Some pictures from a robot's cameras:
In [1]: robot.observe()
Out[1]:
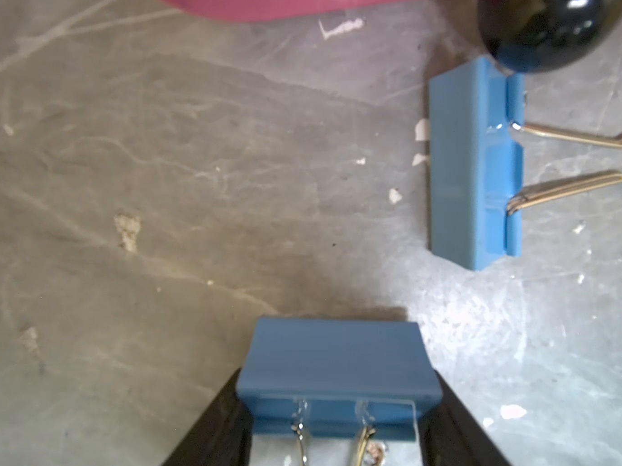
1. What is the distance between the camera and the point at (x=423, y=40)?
0.088 m
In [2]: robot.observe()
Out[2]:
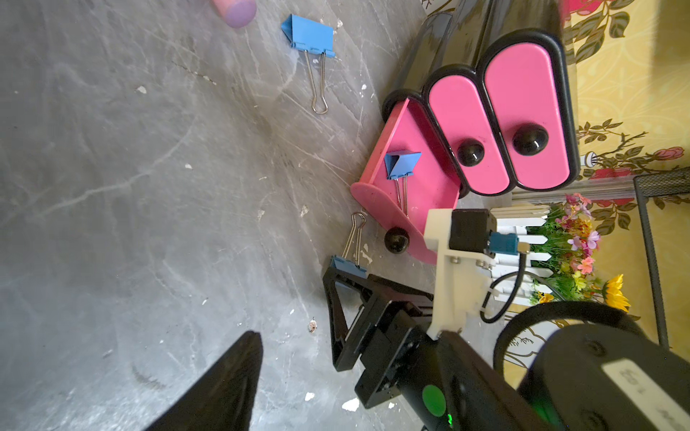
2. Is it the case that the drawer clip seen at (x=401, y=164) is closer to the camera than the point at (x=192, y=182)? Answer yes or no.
No
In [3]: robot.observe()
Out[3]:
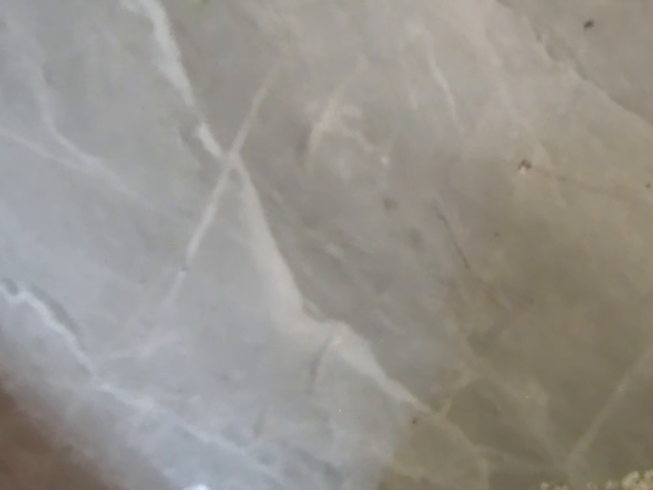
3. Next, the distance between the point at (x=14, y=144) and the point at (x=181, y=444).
0.049 m
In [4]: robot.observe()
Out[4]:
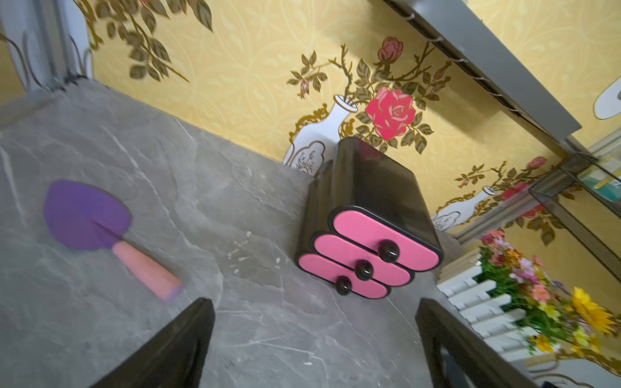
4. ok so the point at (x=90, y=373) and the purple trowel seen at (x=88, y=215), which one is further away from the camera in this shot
The purple trowel seen at (x=88, y=215)
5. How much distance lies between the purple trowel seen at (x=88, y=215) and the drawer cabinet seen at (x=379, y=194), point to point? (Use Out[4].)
0.407 m
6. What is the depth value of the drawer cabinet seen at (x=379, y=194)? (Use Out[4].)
0.334 m
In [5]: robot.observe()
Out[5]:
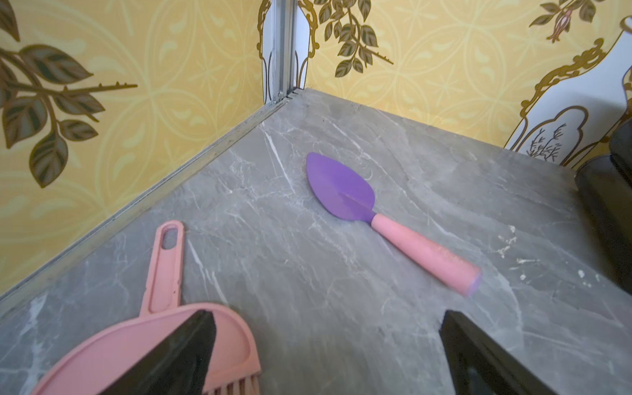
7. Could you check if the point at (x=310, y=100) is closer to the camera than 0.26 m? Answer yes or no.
No
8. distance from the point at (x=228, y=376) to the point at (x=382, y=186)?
0.243 m
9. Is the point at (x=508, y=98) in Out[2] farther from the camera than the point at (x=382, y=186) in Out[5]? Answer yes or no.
No
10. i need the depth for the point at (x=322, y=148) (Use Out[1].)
0.092 m
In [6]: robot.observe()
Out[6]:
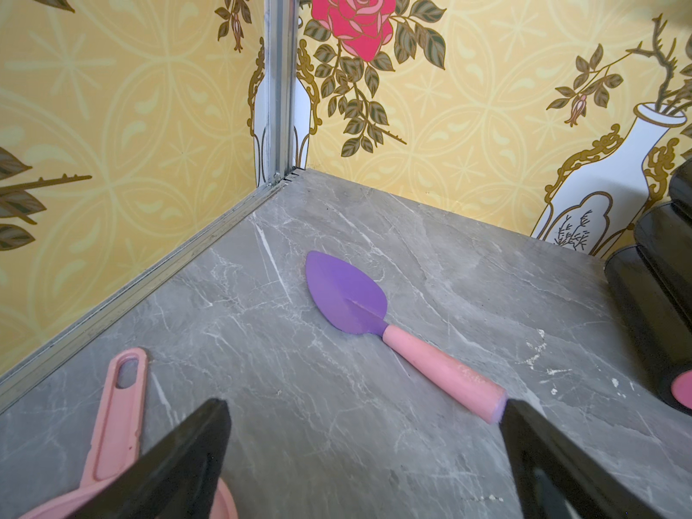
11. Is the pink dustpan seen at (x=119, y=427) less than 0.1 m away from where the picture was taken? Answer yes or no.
No
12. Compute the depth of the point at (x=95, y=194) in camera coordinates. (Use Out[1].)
0.093 m
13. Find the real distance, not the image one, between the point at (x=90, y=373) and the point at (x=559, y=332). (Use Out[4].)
0.739 m
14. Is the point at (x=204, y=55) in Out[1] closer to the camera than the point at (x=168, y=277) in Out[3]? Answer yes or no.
Yes
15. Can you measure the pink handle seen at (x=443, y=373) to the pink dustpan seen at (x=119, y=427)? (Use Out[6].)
0.216 m
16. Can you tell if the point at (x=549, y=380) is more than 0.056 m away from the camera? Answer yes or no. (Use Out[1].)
Yes
